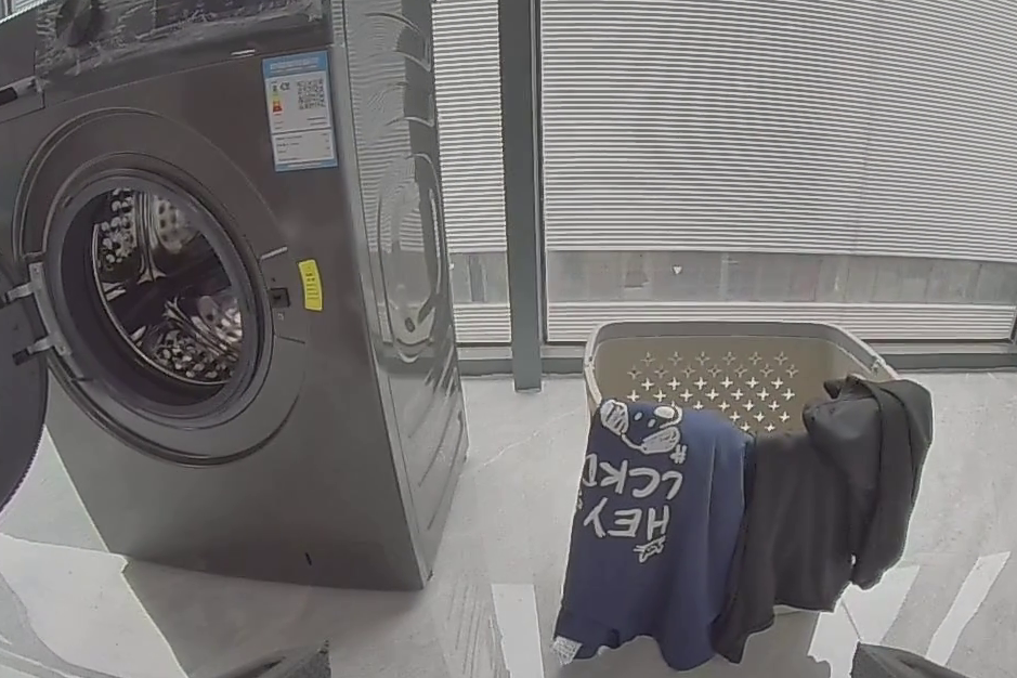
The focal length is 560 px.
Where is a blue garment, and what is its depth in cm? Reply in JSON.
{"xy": [665, 474], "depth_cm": 57.0}
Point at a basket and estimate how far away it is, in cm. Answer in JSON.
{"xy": [744, 370], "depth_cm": 82.4}
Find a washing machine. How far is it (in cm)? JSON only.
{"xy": [239, 256], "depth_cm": 55.0}
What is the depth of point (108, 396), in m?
0.633
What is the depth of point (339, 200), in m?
0.517
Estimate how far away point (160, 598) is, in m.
0.735
